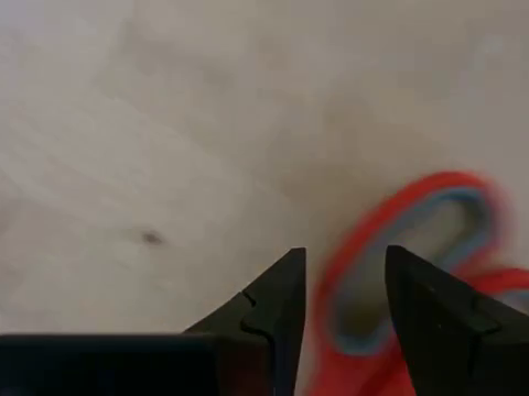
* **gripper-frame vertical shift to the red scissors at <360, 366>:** 4 centimeters down.
